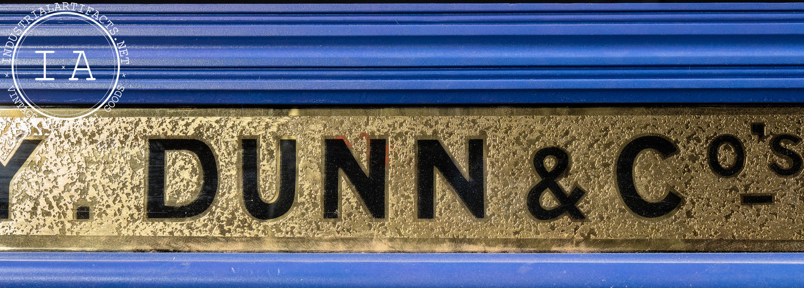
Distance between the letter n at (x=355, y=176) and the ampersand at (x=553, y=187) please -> 17.2 cm.
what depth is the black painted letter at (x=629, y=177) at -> 39.0 cm.
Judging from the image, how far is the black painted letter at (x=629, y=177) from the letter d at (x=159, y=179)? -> 40.7 cm.
